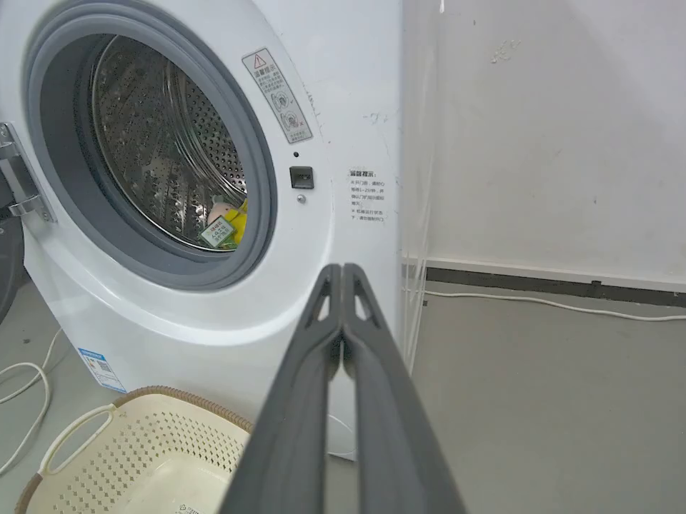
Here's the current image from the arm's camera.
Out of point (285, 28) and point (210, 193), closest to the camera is point (285, 28).
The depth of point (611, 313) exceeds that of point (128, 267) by 304 millimeters.
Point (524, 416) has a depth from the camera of 620 millimeters.
